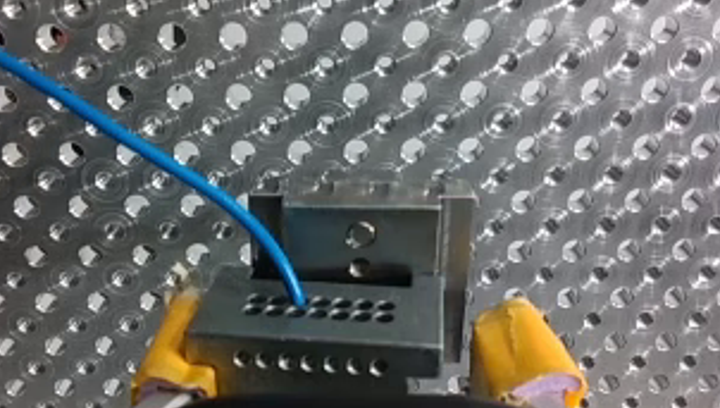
distance from camera to the point at x=60, y=122 in inches? -> The camera is 9.7 inches from the point at x=60, y=122.
In this image, which is closer: the connector at x=323, y=328 or the table at x=609, y=89? -> The connector is nearer the lens.
which is nearer, the point at x=280, y=282 or the point at x=215, y=106 -> the point at x=280, y=282
What is the distance between the camera and the holder at x=356, y=227 in inches? -> Its depth is about 4.9 inches.
How far is the holder at x=356, y=227 located from the connector at x=323, y=328 in inches? -> Straight line: 0.8 inches.
Give me the depth of the point at x=218, y=184. (in inches) -> Roughly 10.2 inches.
Please report the distance between the lens and the point at x=325, y=342. (in inches) -> I'd say 4.4 inches.
From the camera, how far is the point at x=611, y=380 in inches? -> Roughly 11.6 inches from the viewpoint.
